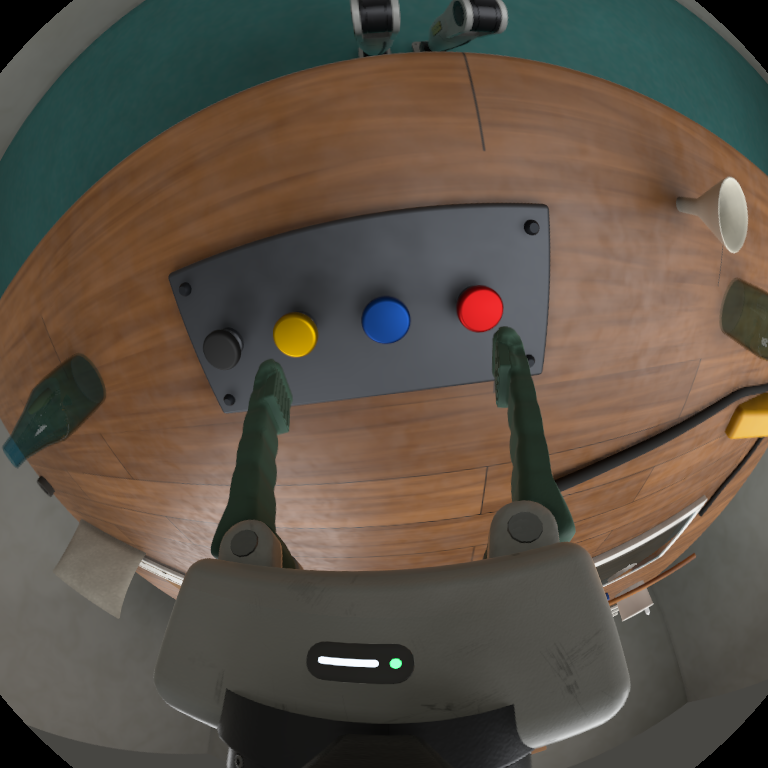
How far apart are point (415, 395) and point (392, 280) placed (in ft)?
0.481

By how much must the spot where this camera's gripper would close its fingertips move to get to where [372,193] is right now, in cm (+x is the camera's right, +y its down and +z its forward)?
(-1.3, -16.8, 6.5)

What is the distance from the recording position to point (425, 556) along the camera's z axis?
1.961 ft

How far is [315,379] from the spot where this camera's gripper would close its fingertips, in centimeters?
17.6

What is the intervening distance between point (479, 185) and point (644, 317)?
0.292 meters

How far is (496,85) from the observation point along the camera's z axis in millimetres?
171

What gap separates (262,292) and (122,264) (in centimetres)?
22.6

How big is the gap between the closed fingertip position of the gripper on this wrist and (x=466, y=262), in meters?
0.157

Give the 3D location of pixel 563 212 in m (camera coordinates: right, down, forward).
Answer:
(0.190, -0.182, 0.239)

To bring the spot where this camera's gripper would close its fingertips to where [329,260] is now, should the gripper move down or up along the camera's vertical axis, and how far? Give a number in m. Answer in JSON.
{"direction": "up", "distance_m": 0.106}

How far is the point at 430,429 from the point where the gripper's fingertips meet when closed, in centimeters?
23.4

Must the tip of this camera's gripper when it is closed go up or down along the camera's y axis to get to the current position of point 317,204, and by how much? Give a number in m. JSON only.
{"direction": "up", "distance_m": 0.162}

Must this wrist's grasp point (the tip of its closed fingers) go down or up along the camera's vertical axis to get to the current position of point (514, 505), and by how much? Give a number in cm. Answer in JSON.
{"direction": "down", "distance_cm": 4.3}

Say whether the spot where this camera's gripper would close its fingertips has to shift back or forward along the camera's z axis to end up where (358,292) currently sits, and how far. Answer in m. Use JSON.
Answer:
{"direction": "forward", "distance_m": 0.104}

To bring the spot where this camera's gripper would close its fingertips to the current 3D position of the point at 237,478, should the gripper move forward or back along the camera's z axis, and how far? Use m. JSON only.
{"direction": "back", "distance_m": 0.080}

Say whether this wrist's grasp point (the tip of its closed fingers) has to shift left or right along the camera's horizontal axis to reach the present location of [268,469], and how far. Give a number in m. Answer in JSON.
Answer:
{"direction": "left", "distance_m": 0.050}

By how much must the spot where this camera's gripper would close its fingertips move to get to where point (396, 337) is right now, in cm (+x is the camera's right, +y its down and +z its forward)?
(1.0, -3.2, 9.9)

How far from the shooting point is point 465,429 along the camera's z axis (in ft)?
1.283

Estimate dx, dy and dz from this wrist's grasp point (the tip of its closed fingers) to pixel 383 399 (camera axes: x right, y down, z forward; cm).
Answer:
(-0.2, 3.0, 18.9)

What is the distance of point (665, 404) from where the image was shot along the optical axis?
1.223 ft
